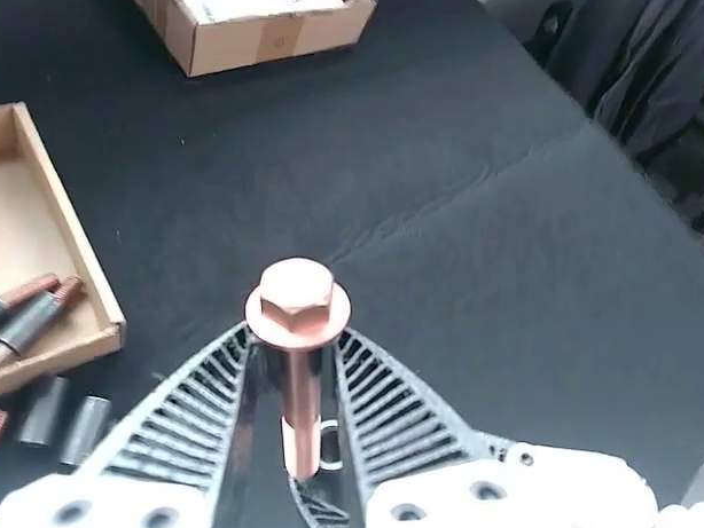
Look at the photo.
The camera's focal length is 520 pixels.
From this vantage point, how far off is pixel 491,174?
20.6 inches

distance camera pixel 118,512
2.9 inches

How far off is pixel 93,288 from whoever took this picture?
11.2 inches

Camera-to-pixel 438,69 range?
22.9 inches

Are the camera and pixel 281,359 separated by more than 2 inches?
yep

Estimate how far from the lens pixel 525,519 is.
2.8 inches

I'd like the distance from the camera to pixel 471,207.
19.2 inches

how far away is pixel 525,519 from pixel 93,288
10.6 inches

